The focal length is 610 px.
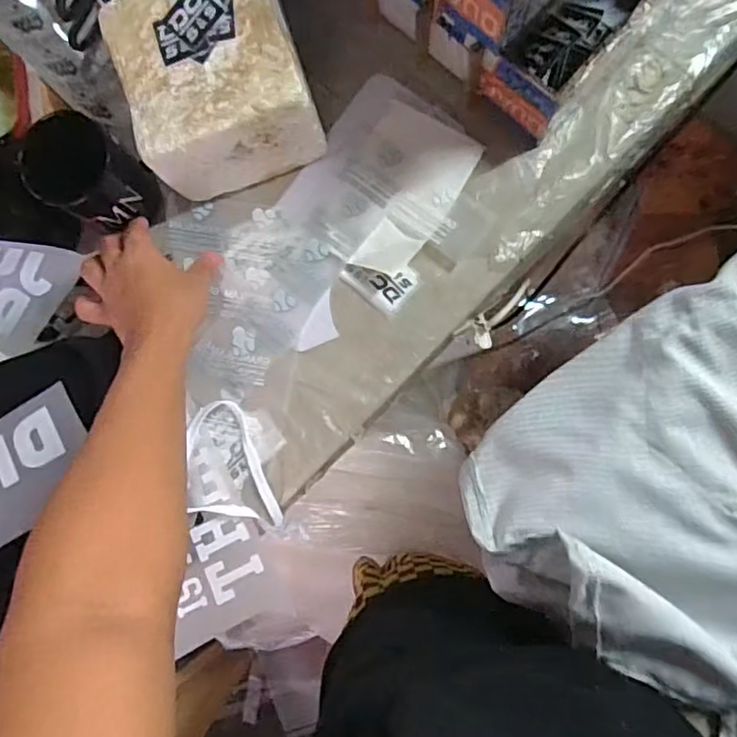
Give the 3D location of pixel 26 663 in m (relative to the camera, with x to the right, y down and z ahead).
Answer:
(-0.149, 0.128, 0.260)

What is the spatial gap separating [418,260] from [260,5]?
0.234 m

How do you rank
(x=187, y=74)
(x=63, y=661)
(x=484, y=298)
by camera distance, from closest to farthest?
1. (x=63, y=661)
2. (x=187, y=74)
3. (x=484, y=298)

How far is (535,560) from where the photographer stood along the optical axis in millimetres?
407

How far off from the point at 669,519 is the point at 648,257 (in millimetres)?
894

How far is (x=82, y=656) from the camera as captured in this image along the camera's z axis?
26.9cm

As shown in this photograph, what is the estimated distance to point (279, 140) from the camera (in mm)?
525

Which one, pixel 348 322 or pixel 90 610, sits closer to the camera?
pixel 90 610

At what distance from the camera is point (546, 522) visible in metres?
0.404

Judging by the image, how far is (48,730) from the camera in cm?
22.6

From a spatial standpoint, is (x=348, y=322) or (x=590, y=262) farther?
(x=590, y=262)

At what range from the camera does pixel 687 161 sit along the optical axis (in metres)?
1.282

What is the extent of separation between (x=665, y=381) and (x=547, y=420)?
0.267 feet

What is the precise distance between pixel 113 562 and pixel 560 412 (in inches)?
11.93

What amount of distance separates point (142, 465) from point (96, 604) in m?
0.095

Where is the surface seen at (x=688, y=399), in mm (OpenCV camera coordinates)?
(198, 20, 388)

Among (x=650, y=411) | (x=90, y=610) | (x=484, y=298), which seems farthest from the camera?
(x=484, y=298)

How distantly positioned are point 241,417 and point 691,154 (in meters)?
1.158

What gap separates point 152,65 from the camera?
477 millimetres

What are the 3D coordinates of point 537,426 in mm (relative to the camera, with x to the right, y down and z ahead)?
(121, 41, 443)

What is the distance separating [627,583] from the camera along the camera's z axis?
0.368 meters

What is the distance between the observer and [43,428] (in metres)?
0.516

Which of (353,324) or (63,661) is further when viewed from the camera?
(353,324)
